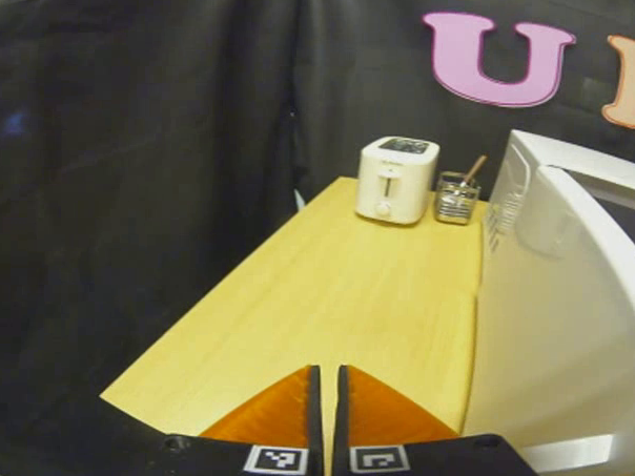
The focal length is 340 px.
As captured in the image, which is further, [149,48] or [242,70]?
[242,70]

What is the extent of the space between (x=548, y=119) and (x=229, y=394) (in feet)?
2.607

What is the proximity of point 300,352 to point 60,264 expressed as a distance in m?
0.388

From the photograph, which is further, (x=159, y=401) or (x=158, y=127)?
(x=158, y=127)

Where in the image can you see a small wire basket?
(456, 200)

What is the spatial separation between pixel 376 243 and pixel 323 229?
0.105 meters

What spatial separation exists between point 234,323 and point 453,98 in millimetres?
675

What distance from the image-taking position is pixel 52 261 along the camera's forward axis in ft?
1.271

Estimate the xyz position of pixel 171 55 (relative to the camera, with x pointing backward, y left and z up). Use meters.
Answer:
(-0.471, 0.259, 0.367)

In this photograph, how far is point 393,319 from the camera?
417mm

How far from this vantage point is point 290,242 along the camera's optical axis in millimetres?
582

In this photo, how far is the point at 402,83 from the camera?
67.9 cm

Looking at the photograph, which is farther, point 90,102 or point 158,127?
point 158,127

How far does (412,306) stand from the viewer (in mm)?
440

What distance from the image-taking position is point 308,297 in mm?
454

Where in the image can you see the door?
[572, 327]

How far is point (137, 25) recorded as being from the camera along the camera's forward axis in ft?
1.268

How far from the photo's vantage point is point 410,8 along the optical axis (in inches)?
22.63

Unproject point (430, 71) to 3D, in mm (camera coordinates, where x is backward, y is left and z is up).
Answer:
(-640, -249, 426)

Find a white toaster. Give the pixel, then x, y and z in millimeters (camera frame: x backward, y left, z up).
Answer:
[395, 180], at (-569, -136, 116)
